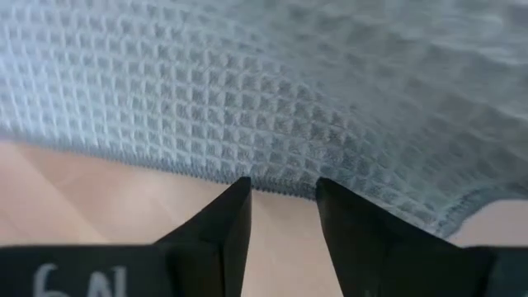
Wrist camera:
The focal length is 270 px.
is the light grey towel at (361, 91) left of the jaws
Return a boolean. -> false
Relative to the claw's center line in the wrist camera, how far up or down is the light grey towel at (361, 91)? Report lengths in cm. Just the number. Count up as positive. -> +4.2
